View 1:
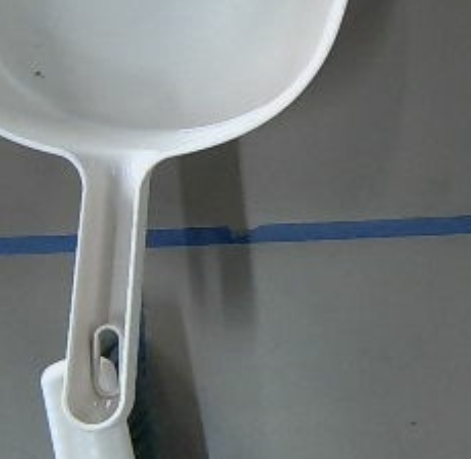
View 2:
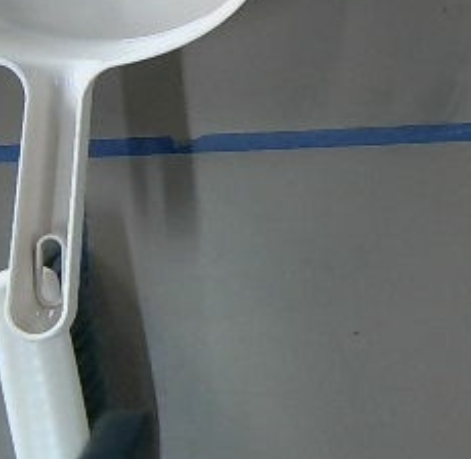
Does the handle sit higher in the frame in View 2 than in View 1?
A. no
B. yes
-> B
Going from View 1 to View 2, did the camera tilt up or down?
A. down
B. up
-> A
